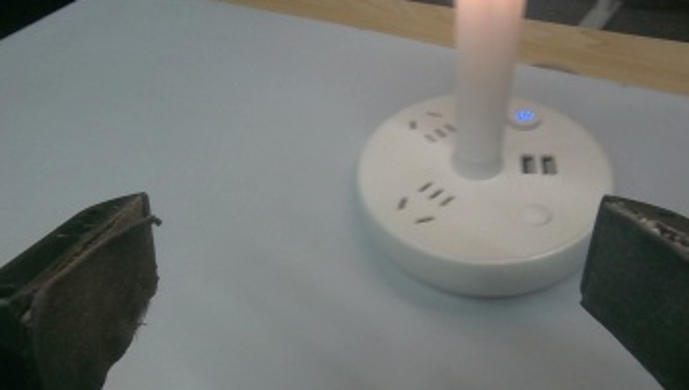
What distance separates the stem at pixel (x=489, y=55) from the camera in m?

0.161

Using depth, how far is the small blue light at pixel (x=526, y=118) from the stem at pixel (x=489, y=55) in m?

0.077

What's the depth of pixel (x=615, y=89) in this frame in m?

0.281

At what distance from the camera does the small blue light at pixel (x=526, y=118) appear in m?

0.226

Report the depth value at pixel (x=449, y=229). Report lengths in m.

0.189

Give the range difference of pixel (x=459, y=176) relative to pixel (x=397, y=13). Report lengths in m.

-0.218

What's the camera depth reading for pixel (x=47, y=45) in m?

0.456

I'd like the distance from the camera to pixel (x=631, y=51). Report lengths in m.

0.340

